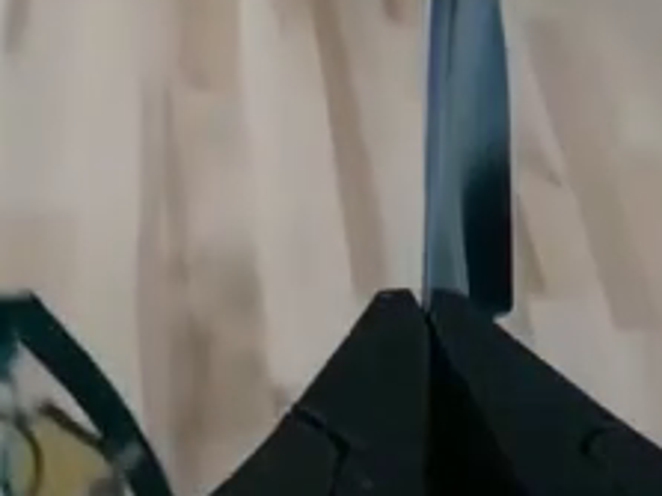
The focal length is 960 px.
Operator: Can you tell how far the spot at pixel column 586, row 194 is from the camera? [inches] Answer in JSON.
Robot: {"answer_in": 21.2}
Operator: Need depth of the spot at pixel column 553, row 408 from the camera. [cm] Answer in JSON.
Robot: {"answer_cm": 7.7}
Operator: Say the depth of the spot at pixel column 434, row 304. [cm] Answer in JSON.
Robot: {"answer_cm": 10.3}
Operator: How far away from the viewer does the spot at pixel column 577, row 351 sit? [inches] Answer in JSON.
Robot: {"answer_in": 19.1}
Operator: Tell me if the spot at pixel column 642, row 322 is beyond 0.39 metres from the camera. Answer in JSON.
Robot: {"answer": true}
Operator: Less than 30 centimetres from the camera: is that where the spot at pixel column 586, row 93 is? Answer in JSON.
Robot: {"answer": false}
